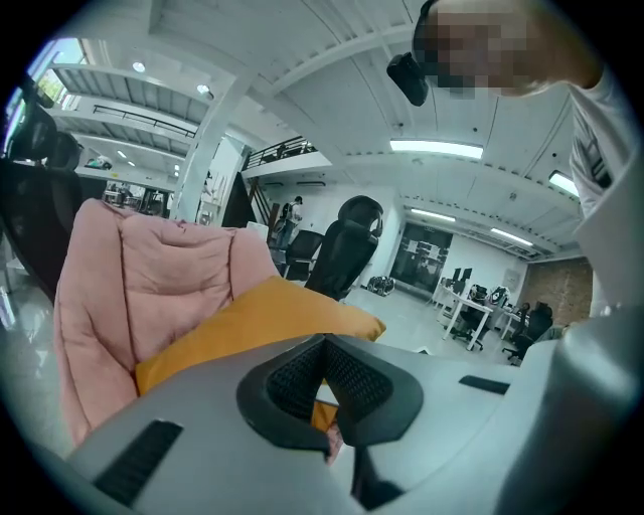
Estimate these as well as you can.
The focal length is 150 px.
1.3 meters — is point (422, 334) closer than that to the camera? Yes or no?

no

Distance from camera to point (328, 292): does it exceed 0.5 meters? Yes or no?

yes

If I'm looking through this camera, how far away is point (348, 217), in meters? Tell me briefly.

Depth: 0.66 meters.

